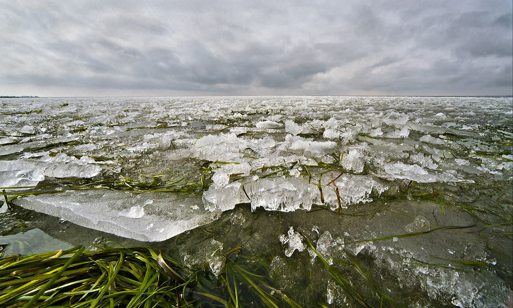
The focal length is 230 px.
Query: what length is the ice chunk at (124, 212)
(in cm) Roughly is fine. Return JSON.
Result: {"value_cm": 55}
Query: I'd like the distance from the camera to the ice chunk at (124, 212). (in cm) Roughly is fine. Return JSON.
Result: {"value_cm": 63}
